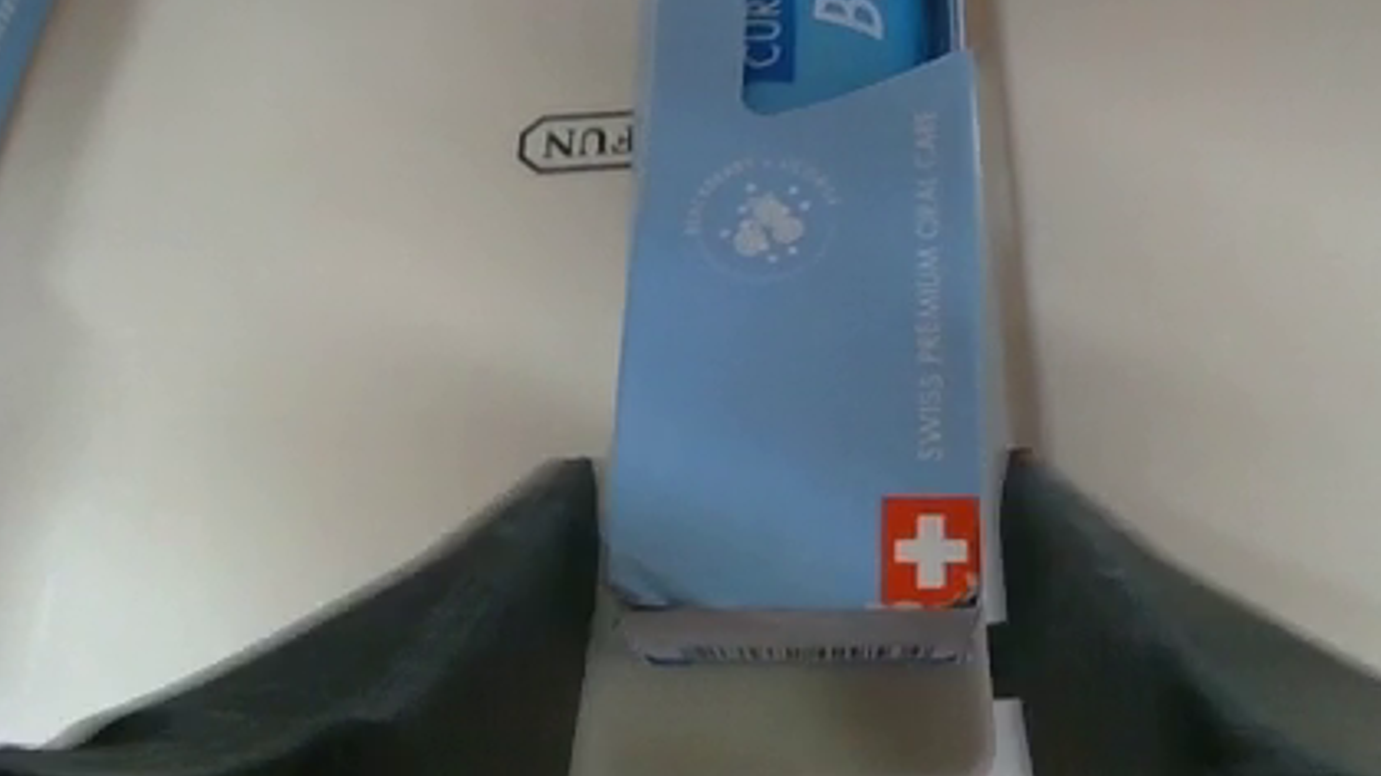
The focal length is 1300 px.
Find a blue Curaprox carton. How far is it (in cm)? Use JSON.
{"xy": [807, 406], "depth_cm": 13.0}
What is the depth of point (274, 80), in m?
0.191
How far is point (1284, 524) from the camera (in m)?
0.157
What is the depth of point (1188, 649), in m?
0.088
